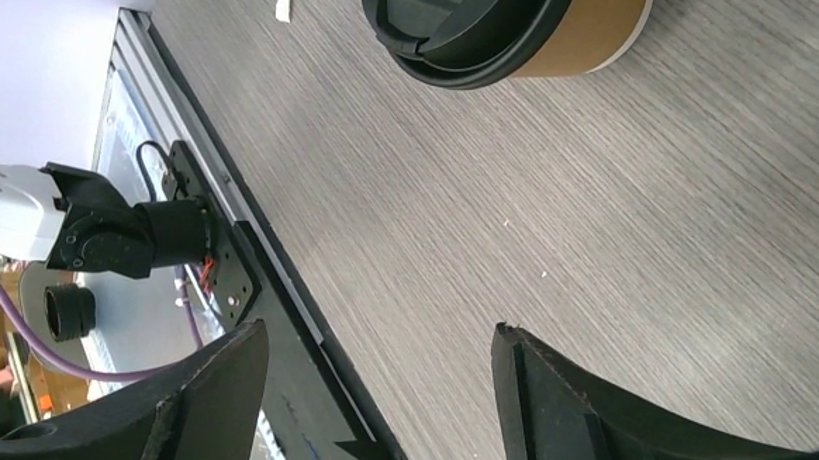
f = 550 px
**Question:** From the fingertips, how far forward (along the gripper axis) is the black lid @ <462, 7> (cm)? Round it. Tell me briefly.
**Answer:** Roughly 9 cm.

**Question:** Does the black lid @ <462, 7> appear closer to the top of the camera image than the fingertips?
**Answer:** Yes.

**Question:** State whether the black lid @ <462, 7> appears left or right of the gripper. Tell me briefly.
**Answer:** From what I can see, right.

